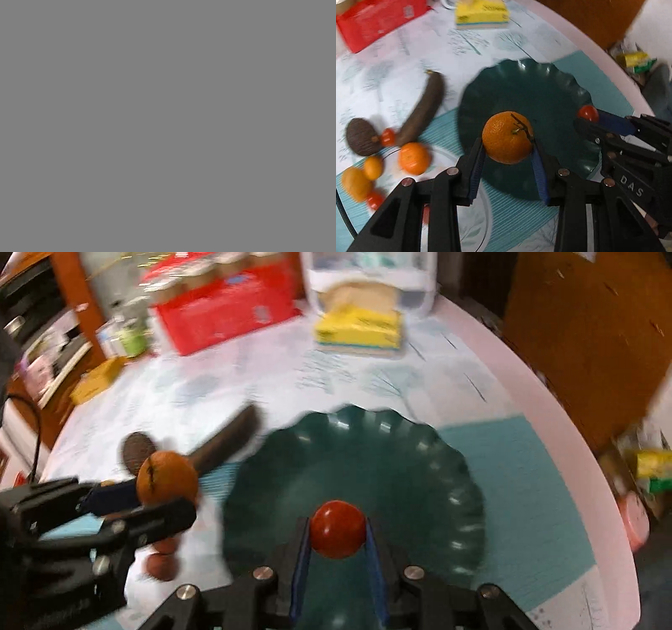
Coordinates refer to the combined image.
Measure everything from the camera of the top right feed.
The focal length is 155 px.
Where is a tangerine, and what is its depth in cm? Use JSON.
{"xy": [508, 137], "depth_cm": 9.8}
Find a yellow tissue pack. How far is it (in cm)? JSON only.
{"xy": [481, 14], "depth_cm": 32.4}
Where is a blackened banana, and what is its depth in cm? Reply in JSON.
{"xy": [423, 109], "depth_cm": 19.7}
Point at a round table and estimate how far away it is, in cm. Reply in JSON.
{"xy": [550, 19], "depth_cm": 45.1}
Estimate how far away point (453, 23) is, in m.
0.362
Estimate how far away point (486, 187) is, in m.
0.187
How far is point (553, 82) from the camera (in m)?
0.282
